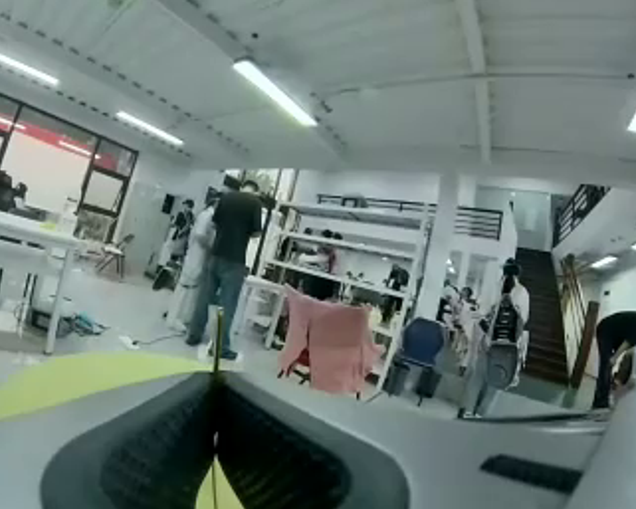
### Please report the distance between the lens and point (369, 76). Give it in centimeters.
303.2 cm

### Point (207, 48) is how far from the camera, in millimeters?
2698 mm

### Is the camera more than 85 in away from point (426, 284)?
yep

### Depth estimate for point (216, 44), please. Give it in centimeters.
236.8 cm

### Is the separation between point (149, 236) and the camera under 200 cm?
nope

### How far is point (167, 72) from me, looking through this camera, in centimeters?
316.5 cm

